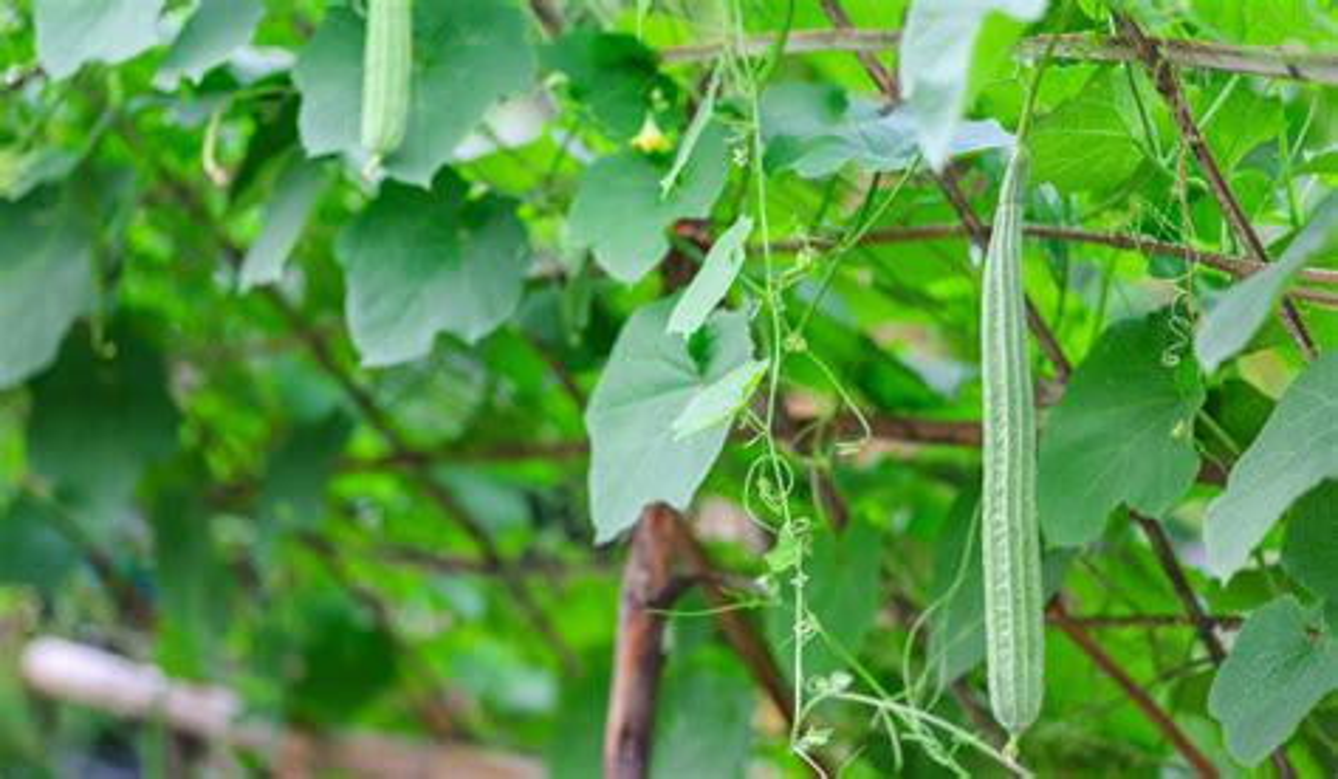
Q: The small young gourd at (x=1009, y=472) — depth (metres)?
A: 1.644 metres.
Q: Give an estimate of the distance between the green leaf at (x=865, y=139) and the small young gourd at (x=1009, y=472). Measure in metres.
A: 0.379 metres.
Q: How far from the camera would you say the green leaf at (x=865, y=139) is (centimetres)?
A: 196.1 centimetres.
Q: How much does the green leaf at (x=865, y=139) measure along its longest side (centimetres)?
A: 15.3 centimetres.
